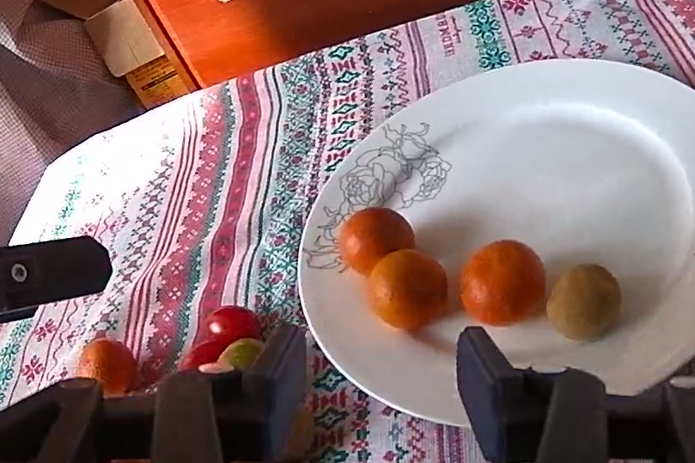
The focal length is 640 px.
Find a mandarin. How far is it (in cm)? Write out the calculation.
Location: (505, 277)
Edge pixels: (460, 282), (545, 282)
Span in pixels = 545 - 460 = 85 px
Real span ~ 3.1 cm
Distance from the camera = focal length * real span / span in pixels = 640 * 3.1 / 85 = 23.3 cm
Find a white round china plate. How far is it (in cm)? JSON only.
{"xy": [610, 165], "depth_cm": 27.7}
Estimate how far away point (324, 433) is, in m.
0.239
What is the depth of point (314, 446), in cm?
23.7
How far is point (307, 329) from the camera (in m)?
0.279
